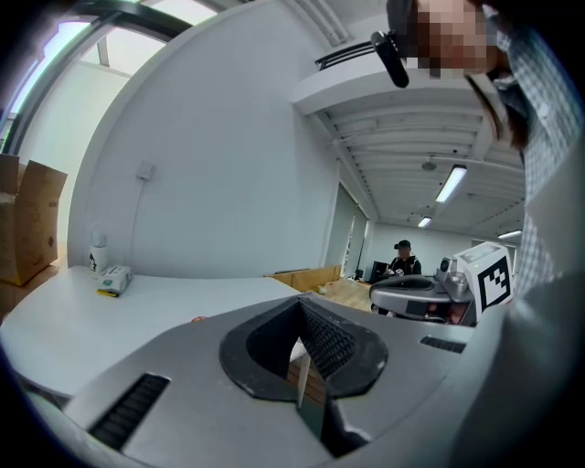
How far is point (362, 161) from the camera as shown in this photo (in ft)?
7.232

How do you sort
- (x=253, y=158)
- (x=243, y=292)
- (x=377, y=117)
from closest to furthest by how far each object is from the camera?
(x=243, y=292) → (x=253, y=158) → (x=377, y=117)

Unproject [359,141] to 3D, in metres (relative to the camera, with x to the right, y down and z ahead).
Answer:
(0.974, -1.376, 1.736)

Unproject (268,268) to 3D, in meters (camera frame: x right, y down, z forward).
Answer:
(-0.233, 0.315, 1.184)

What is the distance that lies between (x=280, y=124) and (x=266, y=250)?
1.130 m

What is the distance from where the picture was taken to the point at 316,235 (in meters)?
1.769

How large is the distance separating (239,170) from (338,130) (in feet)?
5.395

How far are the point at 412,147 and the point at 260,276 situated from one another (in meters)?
2.549

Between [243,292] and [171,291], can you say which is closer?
[171,291]

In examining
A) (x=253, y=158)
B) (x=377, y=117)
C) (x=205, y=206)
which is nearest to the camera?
(x=205, y=206)

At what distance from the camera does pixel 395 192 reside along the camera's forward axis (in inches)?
112.49

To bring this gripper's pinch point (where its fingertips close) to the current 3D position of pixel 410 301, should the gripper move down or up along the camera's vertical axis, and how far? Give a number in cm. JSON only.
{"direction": "down", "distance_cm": 2.9}

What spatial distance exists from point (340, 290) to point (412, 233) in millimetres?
4256

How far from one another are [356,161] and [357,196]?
115.2 centimetres

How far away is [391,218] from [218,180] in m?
5.547

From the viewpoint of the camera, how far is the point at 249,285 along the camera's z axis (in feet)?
2.458

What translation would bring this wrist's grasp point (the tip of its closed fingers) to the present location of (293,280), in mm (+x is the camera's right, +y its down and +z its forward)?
(-17, 441, 1278)

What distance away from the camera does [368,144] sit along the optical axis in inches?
68.69

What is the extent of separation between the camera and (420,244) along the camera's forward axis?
3848mm

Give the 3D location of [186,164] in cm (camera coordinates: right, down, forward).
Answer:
(-60.1, -37.9, 60.8)

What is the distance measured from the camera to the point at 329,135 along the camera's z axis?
1532 millimetres

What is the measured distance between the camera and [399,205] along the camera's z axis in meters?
3.398

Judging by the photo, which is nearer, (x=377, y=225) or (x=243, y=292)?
(x=243, y=292)

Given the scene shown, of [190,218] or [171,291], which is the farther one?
[190,218]

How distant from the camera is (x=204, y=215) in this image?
735 mm

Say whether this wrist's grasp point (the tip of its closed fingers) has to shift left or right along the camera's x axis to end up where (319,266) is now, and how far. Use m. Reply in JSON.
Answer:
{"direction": "right", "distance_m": 0.352}

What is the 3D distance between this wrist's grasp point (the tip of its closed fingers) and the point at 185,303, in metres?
0.563
